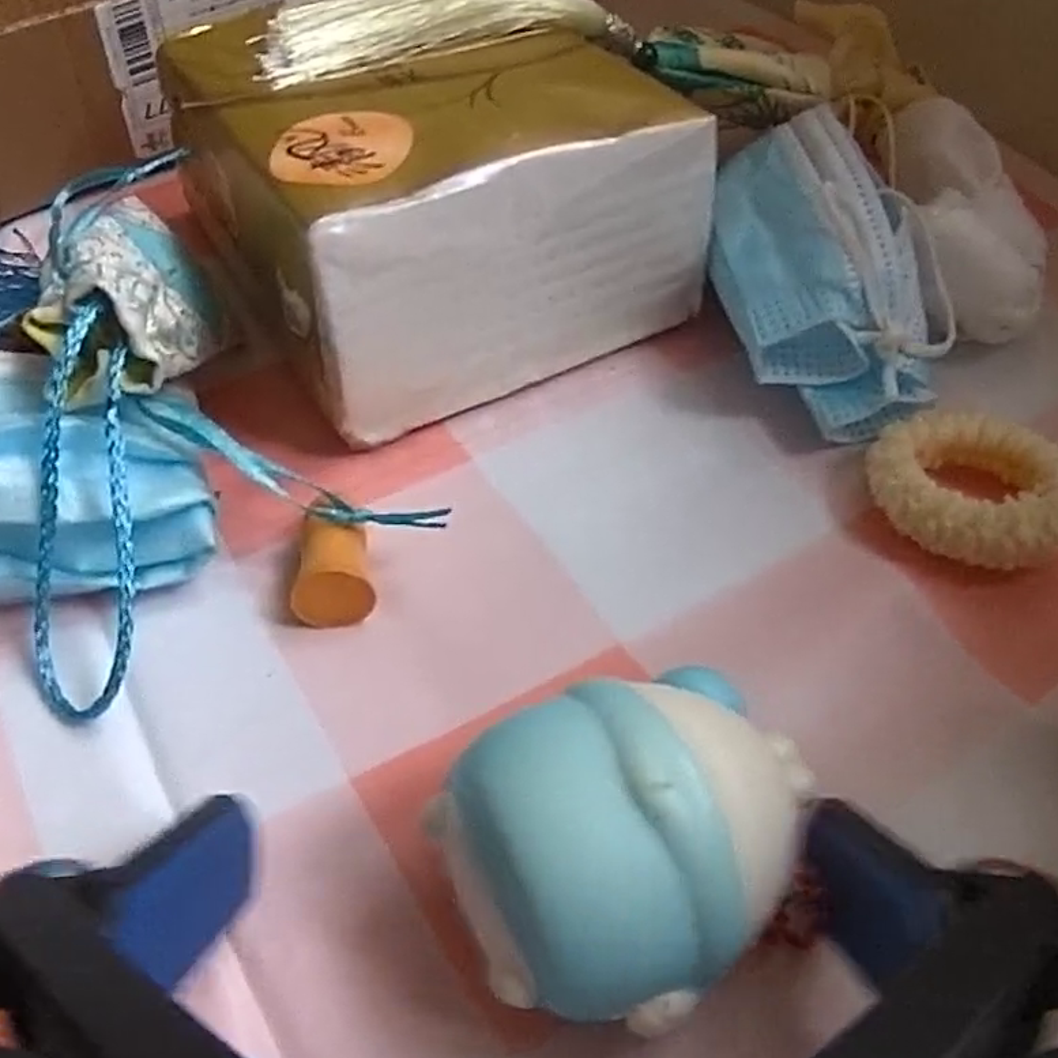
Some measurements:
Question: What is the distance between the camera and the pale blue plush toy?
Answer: It's 11.8 centimeters away.

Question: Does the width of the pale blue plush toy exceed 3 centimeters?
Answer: Yes

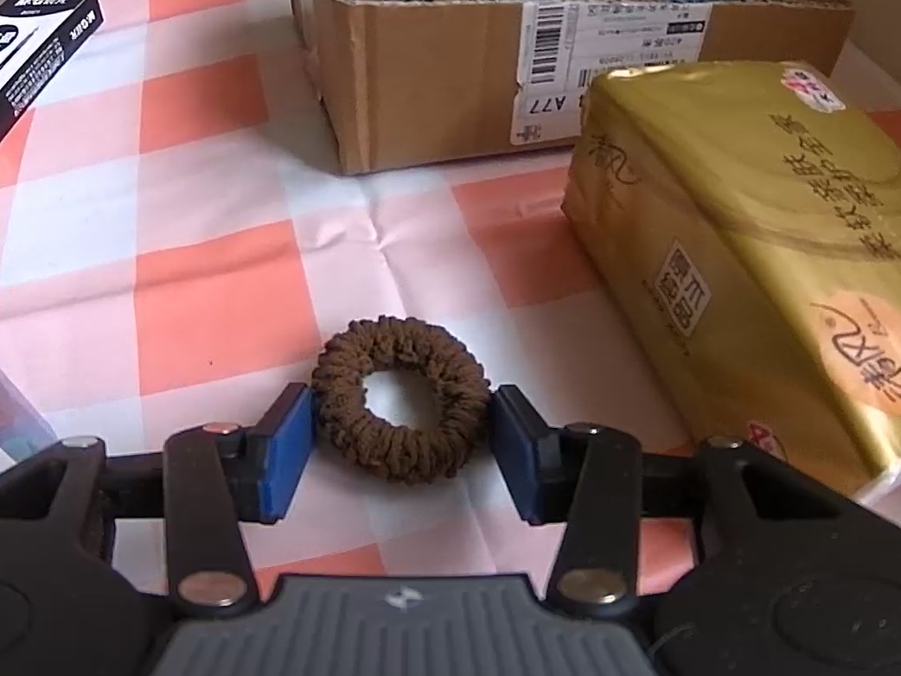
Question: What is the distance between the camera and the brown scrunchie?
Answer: It's 14.5 centimeters away.

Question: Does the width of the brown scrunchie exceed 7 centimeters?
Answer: No

